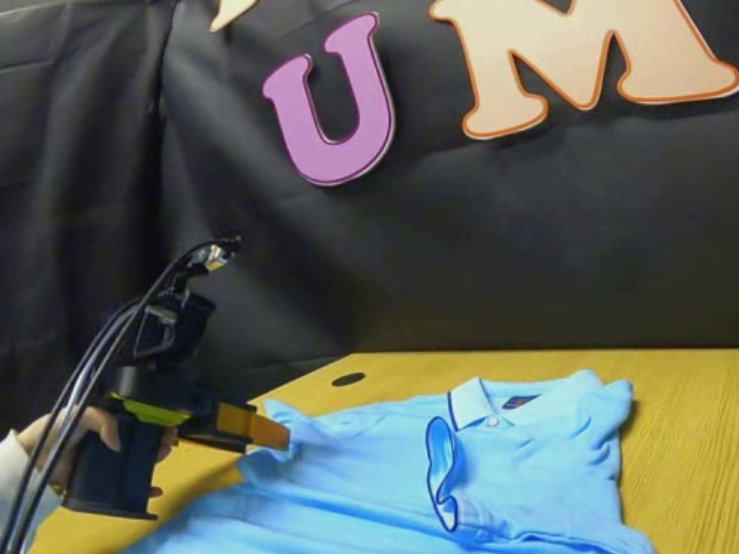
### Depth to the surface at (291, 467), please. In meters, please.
0.402

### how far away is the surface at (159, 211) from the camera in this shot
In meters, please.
0.993

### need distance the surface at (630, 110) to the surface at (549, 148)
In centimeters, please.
12.0

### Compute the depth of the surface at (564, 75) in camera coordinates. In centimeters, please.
53.2

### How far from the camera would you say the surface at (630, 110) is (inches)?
19.3

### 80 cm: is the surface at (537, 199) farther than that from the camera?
Nope.

